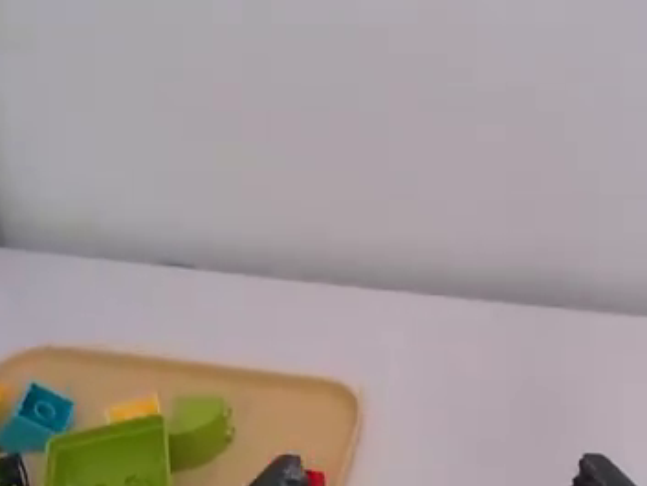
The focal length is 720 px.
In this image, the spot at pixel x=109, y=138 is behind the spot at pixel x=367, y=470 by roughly 7.7 in.
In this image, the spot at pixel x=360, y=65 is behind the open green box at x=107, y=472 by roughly 4.5 in.
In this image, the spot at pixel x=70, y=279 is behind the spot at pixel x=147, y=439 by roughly 8.6 in.
